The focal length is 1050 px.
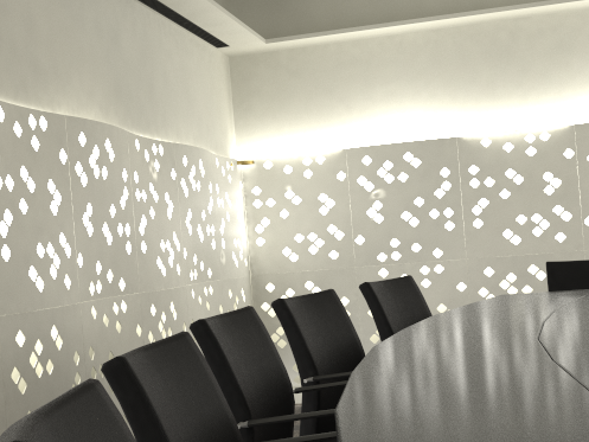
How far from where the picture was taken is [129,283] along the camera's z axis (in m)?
4.09

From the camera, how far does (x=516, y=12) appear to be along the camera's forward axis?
5.62m

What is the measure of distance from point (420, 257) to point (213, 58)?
1.56 meters

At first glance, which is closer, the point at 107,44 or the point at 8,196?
the point at 8,196

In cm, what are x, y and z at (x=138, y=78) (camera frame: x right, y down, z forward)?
(-68, -62, 455)

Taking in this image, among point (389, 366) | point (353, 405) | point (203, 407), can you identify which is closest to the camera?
point (353, 405)

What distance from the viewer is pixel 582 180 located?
5.56m

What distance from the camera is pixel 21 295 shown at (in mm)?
3135

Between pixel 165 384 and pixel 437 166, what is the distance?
4.24m

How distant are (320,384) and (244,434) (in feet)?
1.44

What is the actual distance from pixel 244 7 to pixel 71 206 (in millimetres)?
2802

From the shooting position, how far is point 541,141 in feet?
18.4

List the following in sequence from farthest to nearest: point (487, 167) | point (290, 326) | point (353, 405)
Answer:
point (487, 167), point (290, 326), point (353, 405)

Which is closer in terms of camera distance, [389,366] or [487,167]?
[389,366]

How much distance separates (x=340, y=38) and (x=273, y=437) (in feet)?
12.6

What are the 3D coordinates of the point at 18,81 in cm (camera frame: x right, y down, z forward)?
(-90, -46, 341)

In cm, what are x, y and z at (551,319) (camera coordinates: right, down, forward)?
(64, 25, 267)

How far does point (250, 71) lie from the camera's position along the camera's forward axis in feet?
19.9

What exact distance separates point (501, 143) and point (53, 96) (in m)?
2.78

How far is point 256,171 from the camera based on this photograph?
19.4 feet

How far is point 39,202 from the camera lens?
3347 millimetres

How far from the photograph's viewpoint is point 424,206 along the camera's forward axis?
18.8ft

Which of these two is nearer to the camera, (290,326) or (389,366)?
(389,366)
